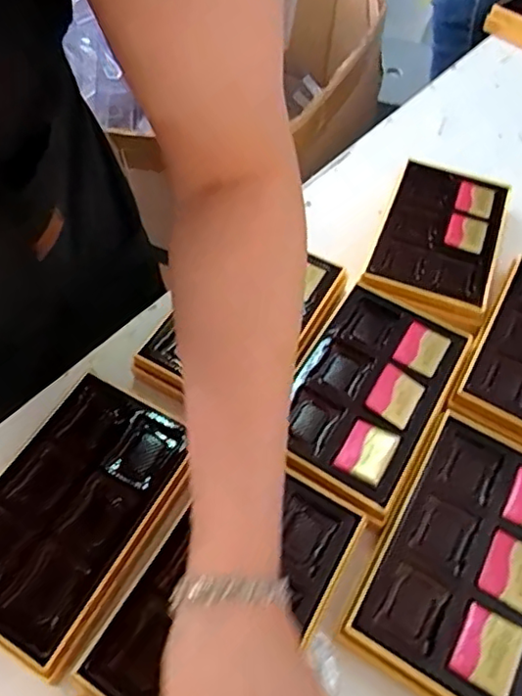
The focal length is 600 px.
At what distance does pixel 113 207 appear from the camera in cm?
53.5

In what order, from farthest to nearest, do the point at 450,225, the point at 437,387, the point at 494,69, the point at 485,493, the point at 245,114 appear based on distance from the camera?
1. the point at 494,69
2. the point at 450,225
3. the point at 437,387
4. the point at 485,493
5. the point at 245,114

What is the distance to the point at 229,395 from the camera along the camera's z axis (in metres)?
0.283

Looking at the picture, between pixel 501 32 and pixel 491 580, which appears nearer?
pixel 491 580

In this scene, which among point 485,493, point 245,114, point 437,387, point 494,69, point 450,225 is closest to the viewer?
point 245,114

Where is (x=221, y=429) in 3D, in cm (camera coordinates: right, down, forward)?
(-1.8, 3.7, 28.2)

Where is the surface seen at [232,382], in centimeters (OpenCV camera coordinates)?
(-1.4, 1.6, 28.6)

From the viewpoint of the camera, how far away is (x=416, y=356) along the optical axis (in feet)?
1.497

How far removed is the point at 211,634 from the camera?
0.248 meters

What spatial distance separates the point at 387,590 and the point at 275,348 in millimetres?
177

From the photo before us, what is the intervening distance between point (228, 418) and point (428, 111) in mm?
565

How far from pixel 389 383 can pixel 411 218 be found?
0.182 m

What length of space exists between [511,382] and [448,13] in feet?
2.685

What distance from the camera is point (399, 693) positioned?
36.3 cm

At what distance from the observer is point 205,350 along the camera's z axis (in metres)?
0.298

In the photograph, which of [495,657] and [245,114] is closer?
[245,114]

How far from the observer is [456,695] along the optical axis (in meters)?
0.338

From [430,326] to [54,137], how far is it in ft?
1.016

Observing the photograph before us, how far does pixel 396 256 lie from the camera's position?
0.525 metres

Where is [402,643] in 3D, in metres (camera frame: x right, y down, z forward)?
(0.078, 0.164, 0.351)

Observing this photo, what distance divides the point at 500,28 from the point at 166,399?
707 mm

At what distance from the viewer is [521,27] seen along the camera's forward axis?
788mm

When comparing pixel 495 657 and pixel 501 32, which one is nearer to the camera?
pixel 495 657
